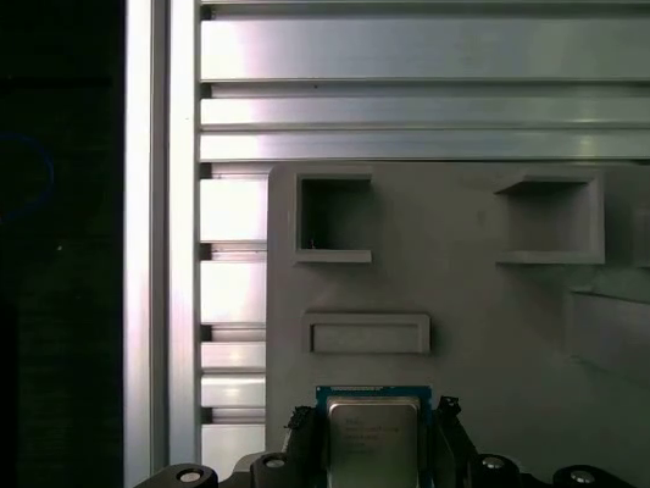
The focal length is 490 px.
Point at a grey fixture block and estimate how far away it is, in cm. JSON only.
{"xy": [328, 333], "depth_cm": 22.1}
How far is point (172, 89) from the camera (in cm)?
24.1
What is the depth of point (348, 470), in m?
0.152
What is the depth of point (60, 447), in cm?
107.8
